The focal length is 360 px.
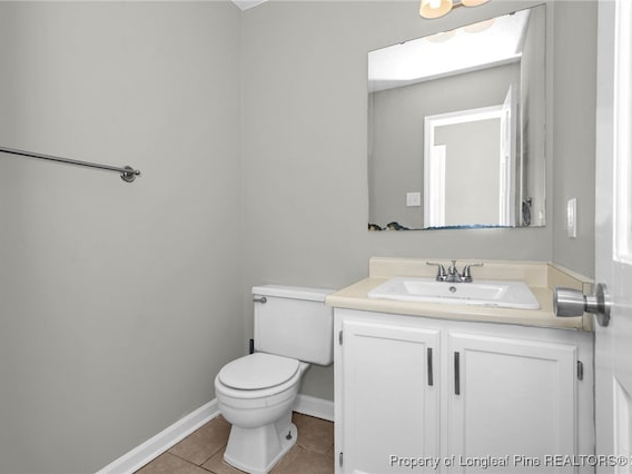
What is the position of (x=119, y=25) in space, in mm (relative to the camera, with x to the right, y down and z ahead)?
(-839, -905, 1535)

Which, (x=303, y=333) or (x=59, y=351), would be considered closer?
(x=59, y=351)

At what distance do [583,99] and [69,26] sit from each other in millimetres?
1814

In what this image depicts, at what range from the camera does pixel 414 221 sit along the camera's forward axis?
1.83m

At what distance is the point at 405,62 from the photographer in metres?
1.83

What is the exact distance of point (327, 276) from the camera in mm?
2036

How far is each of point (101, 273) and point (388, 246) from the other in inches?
52.2

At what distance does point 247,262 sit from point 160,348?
0.72 metres

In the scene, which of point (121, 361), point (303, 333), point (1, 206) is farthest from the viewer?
point (303, 333)

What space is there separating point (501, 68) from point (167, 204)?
1668 mm

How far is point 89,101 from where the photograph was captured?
143 centimetres

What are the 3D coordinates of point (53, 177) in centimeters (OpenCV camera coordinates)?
(-97, -22, 132)

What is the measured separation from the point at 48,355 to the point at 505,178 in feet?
6.52

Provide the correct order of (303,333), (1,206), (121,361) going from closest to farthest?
(1,206), (121,361), (303,333)

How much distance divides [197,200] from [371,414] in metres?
1.33

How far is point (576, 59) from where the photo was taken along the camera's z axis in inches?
48.5

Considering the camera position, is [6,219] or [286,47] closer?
[6,219]

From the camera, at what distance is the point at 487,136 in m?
1.68

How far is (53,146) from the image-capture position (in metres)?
1.32

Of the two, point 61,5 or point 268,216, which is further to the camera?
point 268,216

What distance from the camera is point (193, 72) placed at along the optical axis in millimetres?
1911

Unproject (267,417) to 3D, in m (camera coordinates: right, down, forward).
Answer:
(-0.20, 0.76, 1.52)

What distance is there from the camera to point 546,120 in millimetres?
1563
